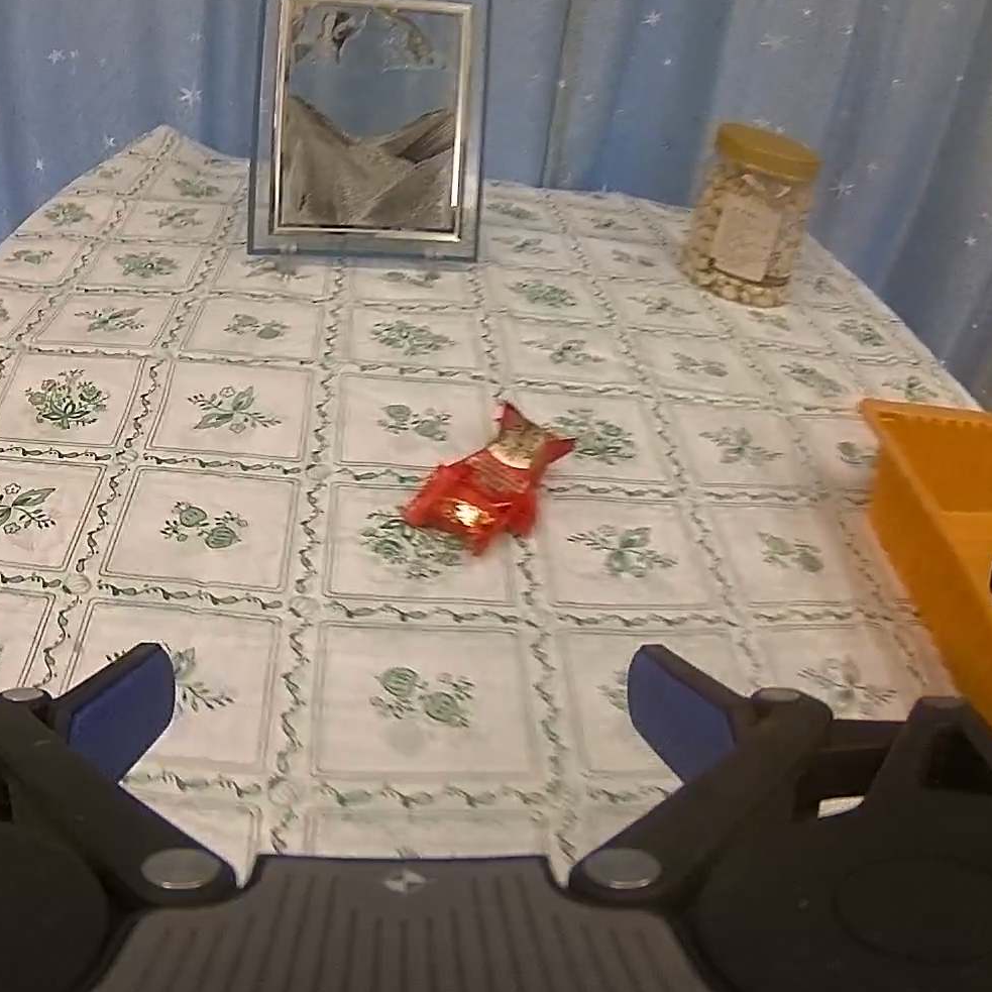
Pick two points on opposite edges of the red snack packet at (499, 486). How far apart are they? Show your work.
Actual span ~ 4.7 cm
Endpoints: (454, 460), (539, 509)
Apparent span = sqrt((539 - 454)**2 + (509 - 460)**2) = 98 px
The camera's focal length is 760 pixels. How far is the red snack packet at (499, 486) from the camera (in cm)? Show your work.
Depth = focal length * actual span / apparent span = 760 * 4.7 / 98 = 36.4 cm
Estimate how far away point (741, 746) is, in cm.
7.9
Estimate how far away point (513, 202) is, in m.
0.700
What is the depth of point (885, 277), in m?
0.915
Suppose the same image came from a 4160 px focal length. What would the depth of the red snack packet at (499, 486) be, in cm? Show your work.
Depth = focal length * actual span / apparent span = 4160 * 4.7 / 98 = 199.5 cm
